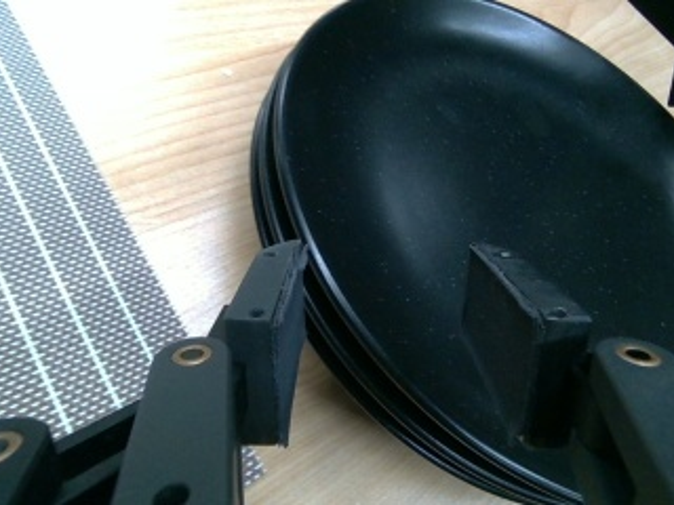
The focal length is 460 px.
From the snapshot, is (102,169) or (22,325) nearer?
(22,325)

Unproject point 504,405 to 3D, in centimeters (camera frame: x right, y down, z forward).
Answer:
(3.0, 2.7, 8.1)

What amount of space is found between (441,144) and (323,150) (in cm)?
6.1

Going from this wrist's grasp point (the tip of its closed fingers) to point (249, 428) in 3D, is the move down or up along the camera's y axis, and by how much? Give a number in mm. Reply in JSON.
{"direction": "down", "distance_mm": 21}

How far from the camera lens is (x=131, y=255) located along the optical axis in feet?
0.49

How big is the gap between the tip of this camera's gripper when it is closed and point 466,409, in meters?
0.04

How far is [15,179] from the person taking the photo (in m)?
0.15

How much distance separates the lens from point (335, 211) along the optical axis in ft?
0.49

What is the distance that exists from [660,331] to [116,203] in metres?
0.21

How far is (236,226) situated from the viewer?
0.17 metres

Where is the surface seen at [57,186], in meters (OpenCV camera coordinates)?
(-0.091, -0.022, 0.150)

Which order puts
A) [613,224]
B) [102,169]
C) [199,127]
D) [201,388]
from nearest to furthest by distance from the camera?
[201,388] → [102,169] → [199,127] → [613,224]

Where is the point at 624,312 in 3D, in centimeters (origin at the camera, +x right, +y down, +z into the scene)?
(11.8, 2.4, 18.3)

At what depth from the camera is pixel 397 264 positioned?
0.16m

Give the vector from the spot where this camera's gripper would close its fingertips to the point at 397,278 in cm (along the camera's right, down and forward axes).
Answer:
(0.9, 0.1, 4.2)

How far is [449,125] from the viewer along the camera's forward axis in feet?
0.65

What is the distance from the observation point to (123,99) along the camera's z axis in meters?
0.18

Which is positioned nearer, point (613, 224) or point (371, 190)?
point (371, 190)

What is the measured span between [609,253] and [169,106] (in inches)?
7.69

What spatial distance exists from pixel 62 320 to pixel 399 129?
13.6 cm

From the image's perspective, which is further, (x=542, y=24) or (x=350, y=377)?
(x=542, y=24)

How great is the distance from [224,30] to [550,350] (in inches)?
8.06

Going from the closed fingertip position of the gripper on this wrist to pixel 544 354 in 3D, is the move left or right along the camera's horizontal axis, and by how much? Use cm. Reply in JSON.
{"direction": "right", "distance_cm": 2.1}

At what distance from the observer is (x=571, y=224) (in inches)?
7.86

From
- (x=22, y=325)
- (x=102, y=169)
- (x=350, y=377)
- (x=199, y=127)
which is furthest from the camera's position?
(x=199, y=127)

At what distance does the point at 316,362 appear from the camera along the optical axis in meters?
0.15

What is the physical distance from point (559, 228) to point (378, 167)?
8.7 cm
